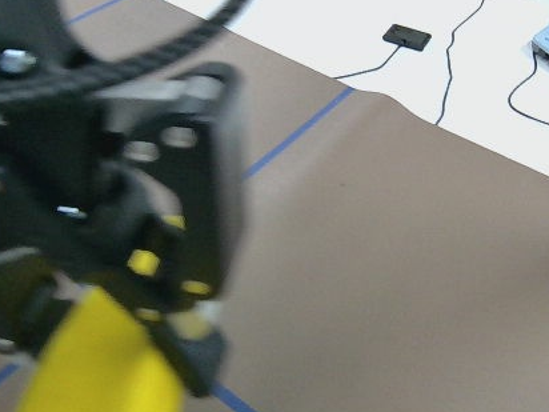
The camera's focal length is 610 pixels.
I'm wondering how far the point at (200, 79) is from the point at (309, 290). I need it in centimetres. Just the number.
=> 44.1
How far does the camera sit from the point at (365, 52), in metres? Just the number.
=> 1.002
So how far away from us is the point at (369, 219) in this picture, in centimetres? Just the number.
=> 61.6
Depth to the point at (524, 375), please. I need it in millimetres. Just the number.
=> 503
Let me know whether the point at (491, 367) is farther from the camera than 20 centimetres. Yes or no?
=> Yes
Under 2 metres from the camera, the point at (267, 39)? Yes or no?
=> Yes
